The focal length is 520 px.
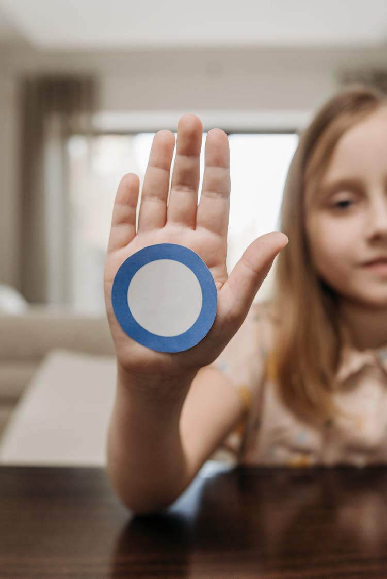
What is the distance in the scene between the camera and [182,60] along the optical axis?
4629 millimetres

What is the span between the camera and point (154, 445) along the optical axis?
18.4 inches

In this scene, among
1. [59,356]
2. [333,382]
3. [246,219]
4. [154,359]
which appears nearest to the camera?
[154,359]

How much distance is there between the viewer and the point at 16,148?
482cm

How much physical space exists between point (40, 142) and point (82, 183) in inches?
20.7

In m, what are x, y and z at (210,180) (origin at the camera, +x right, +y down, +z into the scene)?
(0.01, -0.08, 0.41)

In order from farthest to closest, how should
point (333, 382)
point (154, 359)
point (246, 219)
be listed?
point (246, 219) > point (333, 382) > point (154, 359)

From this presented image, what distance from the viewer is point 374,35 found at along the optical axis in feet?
14.3

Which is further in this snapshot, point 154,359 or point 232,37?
point 232,37

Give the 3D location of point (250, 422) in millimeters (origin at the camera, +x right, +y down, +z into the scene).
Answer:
(96, 227, 895)

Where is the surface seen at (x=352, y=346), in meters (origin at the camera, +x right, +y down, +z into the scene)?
(0.26, 0.09, 0.87)

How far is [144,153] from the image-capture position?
188 inches

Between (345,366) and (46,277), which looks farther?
(46,277)

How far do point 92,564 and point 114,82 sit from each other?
487 cm

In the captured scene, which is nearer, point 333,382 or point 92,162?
point 333,382

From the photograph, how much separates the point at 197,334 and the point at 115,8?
4068 mm

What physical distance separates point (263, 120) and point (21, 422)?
4.13 m

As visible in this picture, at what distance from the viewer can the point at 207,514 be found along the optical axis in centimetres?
51

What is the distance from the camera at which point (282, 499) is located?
1.83 feet

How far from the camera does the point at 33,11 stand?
12.9 feet

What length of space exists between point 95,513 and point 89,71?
482cm

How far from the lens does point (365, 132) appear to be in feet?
2.37

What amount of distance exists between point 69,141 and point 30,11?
1.10 meters
